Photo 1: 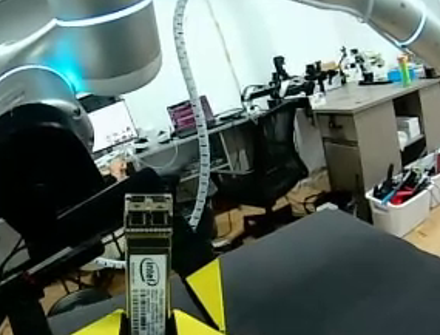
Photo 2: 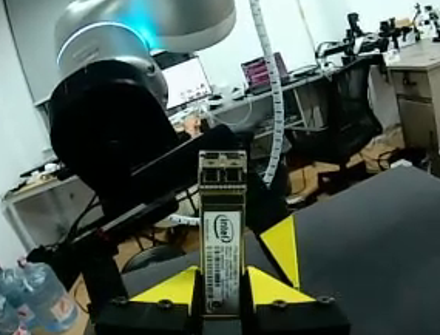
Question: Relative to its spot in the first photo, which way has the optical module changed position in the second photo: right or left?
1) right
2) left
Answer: 1) right

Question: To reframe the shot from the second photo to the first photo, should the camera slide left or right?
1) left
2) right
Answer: 2) right

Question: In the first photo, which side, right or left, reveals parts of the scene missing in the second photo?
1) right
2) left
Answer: 1) right

